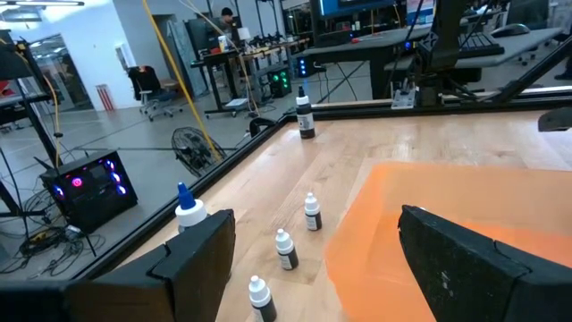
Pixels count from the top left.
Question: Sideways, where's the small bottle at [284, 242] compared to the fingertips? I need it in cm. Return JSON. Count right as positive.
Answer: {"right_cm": -1.5}

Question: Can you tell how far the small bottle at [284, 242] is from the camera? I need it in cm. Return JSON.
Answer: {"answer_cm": 29.9}

